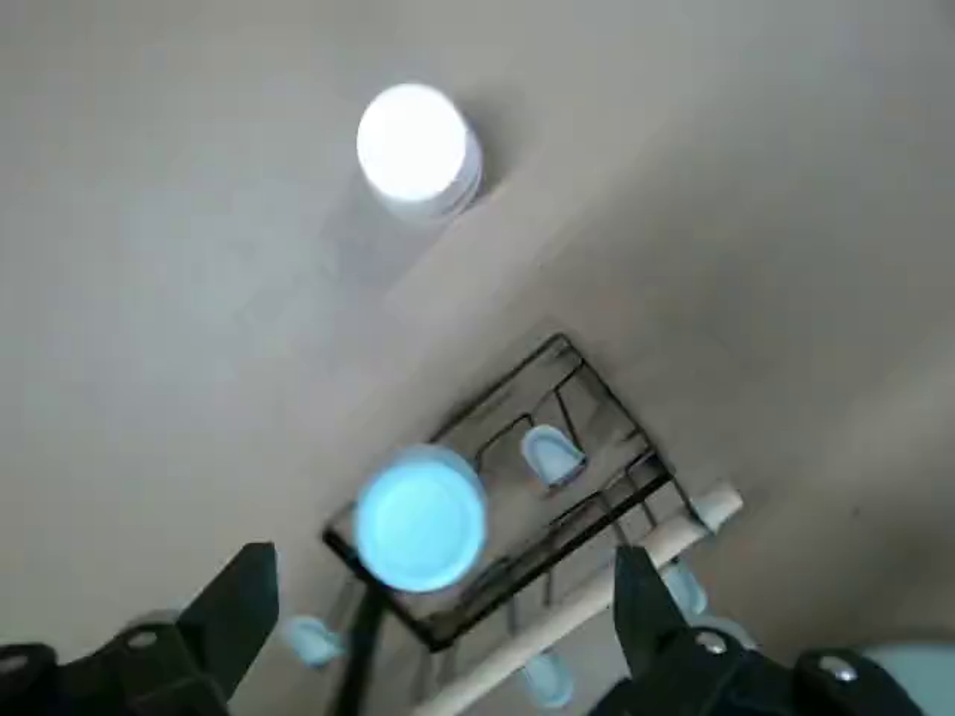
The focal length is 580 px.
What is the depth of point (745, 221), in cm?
38.4
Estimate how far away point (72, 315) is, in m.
0.39
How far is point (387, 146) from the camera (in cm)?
29.5
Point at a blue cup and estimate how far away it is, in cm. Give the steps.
Location: (424, 519)
Endpoints: (380, 472), (466, 573)
Apparent span = sqrt((466 - 380)^2 + (573 - 472)^2) = 133 px
Physical span ≈ 5.7 cm
Depth = focal length * physical span / apparent span = 580 * 5.7 / 133 = 24.9 cm
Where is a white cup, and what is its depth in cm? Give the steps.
Location: (418, 145)
Endpoints: (370, 188), (466, 120)
Apparent span = sqrt((466 - 370)^2 + (188 - 120)^2) = 118 px
Physical span ≈ 6.1 cm
Depth = focal length * physical span / apparent span = 580 * 6.1 / 118 = 30.0 cm
